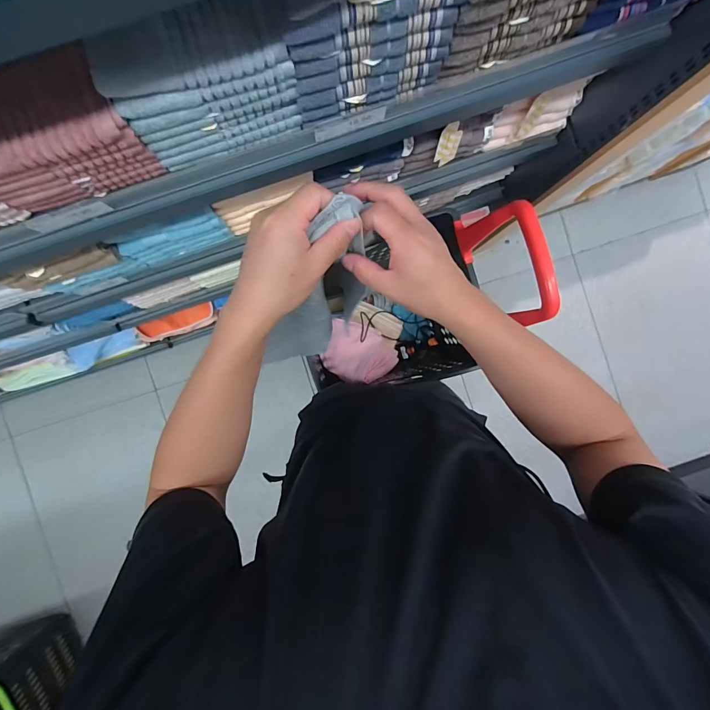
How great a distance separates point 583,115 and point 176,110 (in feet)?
2.62

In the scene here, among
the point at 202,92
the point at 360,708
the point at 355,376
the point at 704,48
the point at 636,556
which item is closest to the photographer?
the point at 360,708

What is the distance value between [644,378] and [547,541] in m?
1.93

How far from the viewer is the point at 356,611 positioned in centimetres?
20.7

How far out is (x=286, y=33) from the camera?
13.01 inches

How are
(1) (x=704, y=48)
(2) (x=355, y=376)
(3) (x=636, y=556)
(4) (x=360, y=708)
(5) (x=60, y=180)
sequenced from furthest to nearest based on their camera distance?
(2) (x=355, y=376) → (1) (x=704, y=48) → (5) (x=60, y=180) → (3) (x=636, y=556) → (4) (x=360, y=708)

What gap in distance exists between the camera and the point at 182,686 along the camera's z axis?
18.6cm

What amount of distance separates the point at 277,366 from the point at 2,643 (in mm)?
1756

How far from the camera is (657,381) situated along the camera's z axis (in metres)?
1.70

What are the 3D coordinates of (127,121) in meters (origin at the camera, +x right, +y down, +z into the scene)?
(-0.247, -0.255, 0.381)

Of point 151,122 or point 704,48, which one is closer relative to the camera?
point 151,122

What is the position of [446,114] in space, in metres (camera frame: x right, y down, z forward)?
(0.155, -0.407, 0.588)

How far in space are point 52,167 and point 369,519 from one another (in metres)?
0.51

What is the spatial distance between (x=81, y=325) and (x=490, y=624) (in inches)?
50.40

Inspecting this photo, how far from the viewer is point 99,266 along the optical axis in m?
0.68

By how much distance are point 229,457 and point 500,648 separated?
286 mm

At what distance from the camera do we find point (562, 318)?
1.70m

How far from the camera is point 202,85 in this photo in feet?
1.19

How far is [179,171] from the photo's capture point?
1.637ft

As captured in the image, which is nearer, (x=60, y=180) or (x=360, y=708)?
(x=360, y=708)

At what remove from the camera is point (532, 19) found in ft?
1.34

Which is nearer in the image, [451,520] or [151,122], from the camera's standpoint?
[451,520]

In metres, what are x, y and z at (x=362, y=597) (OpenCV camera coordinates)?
(0.005, 0.146, 0.214)
